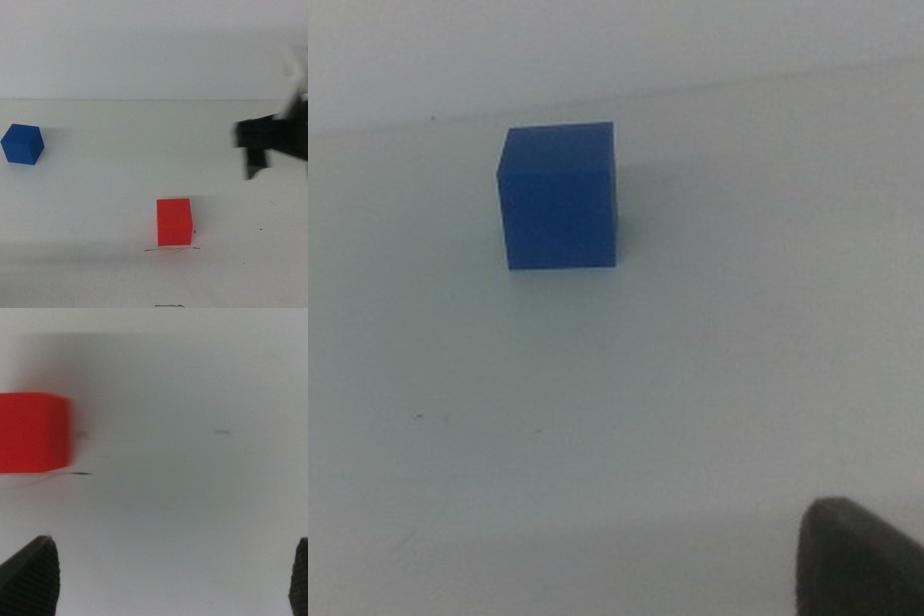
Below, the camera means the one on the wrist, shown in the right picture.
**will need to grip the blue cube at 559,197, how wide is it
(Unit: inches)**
Roughly 1.9 in

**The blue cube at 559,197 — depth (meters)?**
Roughly 0.408 m

